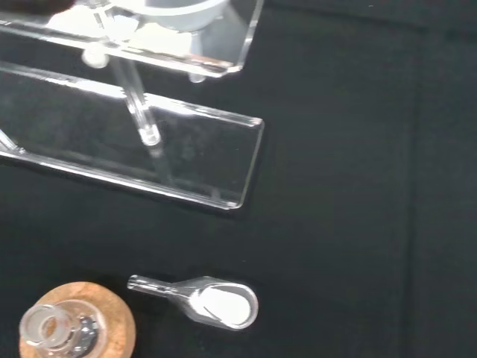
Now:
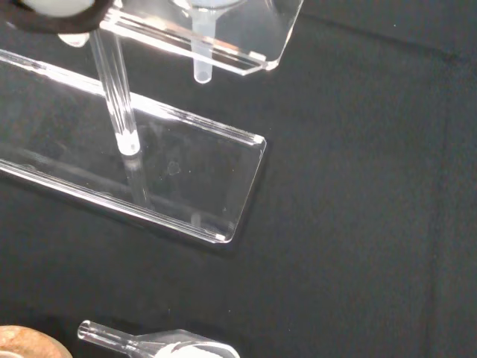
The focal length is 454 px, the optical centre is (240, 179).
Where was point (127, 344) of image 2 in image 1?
[166, 289]
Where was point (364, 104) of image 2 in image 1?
[346, 79]
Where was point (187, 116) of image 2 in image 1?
[196, 108]
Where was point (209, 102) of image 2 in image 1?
[213, 94]
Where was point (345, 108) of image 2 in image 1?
[330, 85]
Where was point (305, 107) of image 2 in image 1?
[296, 88]
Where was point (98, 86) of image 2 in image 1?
[119, 91]
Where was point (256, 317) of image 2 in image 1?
[265, 263]
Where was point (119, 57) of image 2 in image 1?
[133, 69]
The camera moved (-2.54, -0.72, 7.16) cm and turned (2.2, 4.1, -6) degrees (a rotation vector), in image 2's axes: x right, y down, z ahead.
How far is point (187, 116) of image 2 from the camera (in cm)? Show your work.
Same point in image 1: (196, 108)
Lens distortion: small
With the camera's turn undone = (196, 108) rotated by (-2.2, -4.1, 6) degrees = (170, 119)
Disparity in x = 170 - 187 = -17 px
Pixels from centre = 170 - 240 = -70 px
Depth = (focal length · move right - pixels from centre · move ahead) / disparity = (454 · (-2.54) - (-70) · 7.16) / (-17) = (-1153.16 - (-501.2)) / (-17) = -651.96 / (-17) = 38.4 cm
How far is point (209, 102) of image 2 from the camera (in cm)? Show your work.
Same point in image 1: (213, 94)
Lens distortion: small
With the camera's turn undone = (213, 94) rotated by (-2.2, -4.1, 6) degrees = (189, 107)
Disparity in x = 189 - 209 = -20 px
Pixels from centre = 189 - 240 = -51 px
Depth = (focal length · move right - pixels from centre · move ahead) / disparity = (454 · (-2.54) - (-51) · 7.16) / (-20) = (-1153.16 - (-365.16)) / (-20) = -788 / (-20) = 39.4 cm
